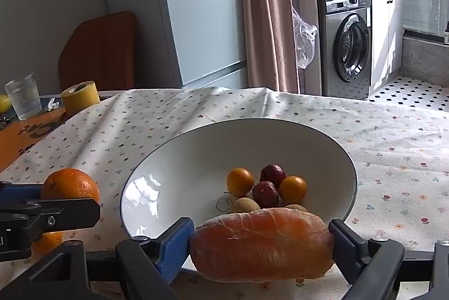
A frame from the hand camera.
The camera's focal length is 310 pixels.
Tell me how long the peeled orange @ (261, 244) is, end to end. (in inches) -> 2.4
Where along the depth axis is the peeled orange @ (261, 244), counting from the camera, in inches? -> 4.9
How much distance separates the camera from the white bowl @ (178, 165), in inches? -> 12.5
